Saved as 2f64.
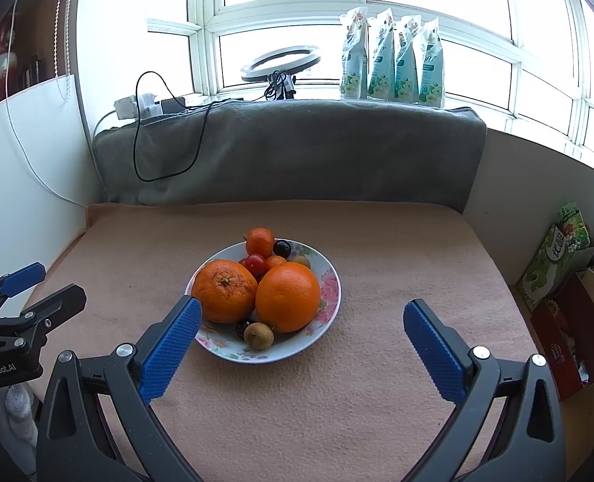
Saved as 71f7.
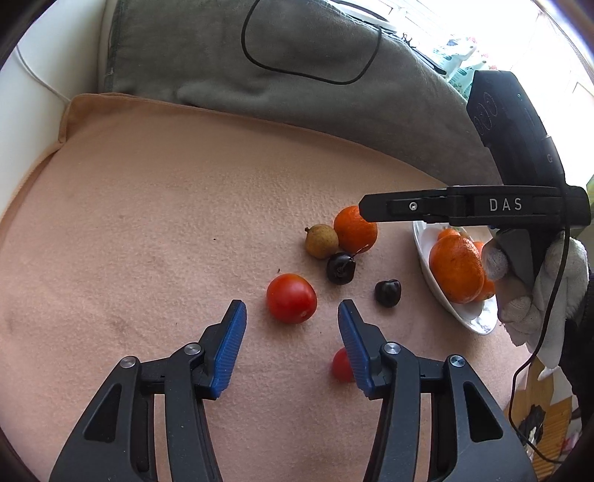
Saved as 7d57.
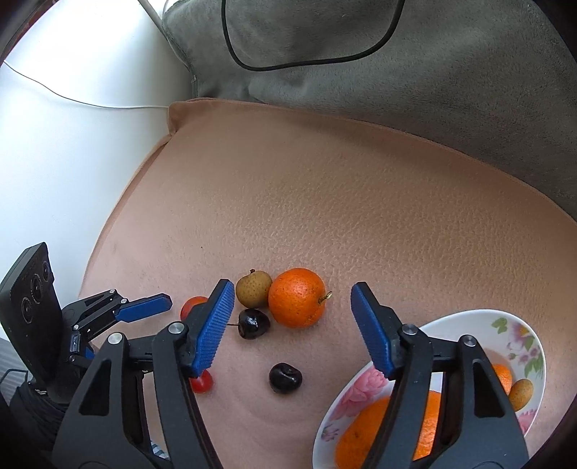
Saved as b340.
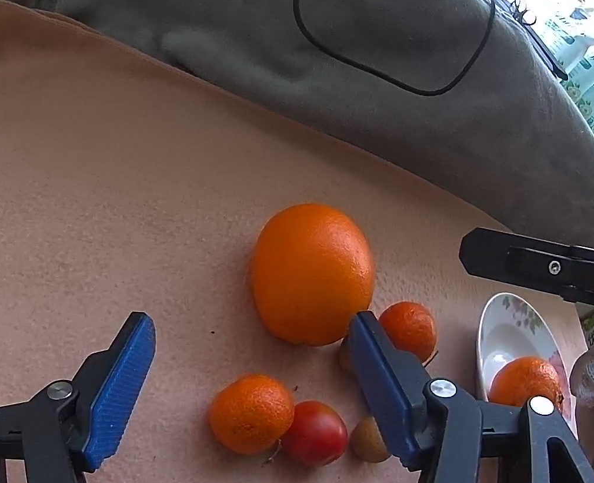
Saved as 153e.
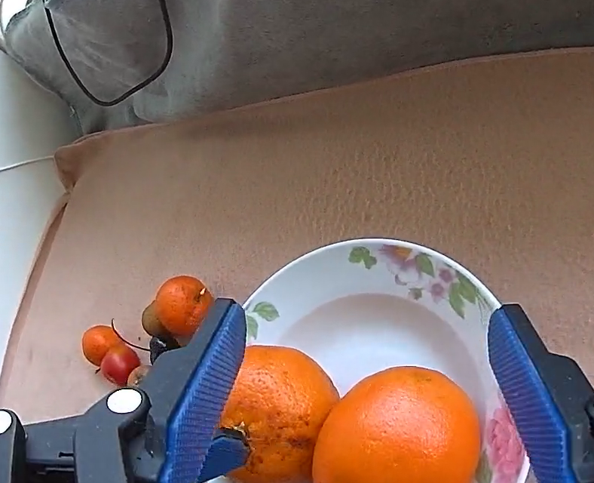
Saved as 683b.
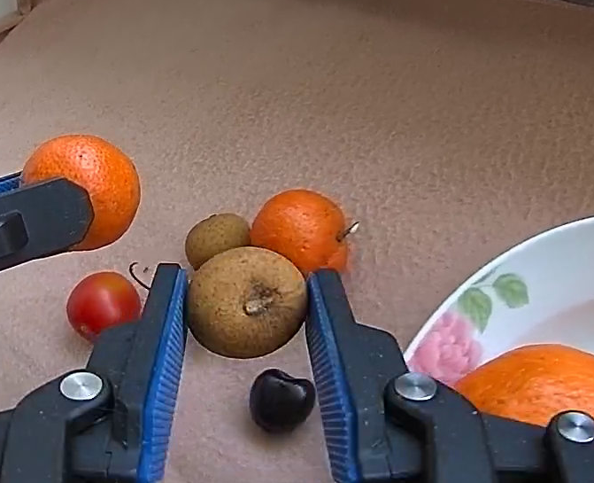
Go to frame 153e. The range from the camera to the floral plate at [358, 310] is 24.1 cm.
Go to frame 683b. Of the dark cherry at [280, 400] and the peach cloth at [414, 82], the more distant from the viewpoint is the peach cloth.
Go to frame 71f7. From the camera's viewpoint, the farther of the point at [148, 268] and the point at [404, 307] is the point at [404, 307].
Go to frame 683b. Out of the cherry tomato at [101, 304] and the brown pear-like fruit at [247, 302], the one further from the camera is the cherry tomato.
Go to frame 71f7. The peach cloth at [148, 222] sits 14.4 cm from the camera.
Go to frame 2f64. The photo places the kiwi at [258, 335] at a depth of 20.7 cm.
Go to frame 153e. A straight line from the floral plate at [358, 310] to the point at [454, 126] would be 12.1 cm long.
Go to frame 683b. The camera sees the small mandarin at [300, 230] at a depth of 19.8 cm.
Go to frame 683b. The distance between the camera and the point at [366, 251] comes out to 22.6 cm.
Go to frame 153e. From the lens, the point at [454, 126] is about 25.6 cm away.
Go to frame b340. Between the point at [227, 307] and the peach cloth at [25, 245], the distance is 10.7 cm.
